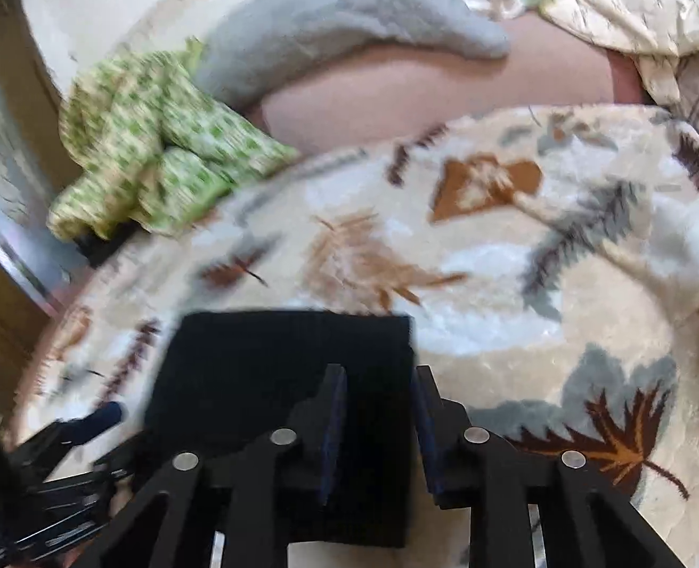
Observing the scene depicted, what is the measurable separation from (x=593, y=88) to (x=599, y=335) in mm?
449

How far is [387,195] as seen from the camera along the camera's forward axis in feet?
1.20

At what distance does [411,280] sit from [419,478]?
0.15 metres

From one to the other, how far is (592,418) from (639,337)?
6.8cm

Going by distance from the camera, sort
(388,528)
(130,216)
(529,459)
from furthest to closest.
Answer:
(130,216)
(388,528)
(529,459)

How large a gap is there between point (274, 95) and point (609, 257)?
0.59m

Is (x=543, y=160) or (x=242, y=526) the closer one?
(x=242, y=526)

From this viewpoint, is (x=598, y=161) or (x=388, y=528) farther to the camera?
(x=598, y=161)

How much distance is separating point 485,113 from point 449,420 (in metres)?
0.50

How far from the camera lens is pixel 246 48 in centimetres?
44.1

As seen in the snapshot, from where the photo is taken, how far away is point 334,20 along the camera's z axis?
0.38 metres

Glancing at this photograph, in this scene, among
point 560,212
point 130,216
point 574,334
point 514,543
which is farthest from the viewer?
point 130,216

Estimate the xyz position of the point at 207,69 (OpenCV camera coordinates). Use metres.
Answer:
(-0.287, -0.420, 0.499)

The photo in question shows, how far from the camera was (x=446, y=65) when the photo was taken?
0.41 m

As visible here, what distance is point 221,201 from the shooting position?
534 mm

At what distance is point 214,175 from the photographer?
0.51m

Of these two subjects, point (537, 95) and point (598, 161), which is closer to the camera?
point (598, 161)

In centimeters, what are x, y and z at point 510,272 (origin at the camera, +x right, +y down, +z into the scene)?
(12.4, -1.0, 23.3)

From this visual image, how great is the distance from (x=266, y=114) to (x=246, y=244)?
0.31 metres

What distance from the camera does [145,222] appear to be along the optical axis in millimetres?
611

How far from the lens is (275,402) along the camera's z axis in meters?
0.19

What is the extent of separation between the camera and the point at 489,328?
207mm

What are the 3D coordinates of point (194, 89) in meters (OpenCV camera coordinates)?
(-0.312, -0.381, 0.512)
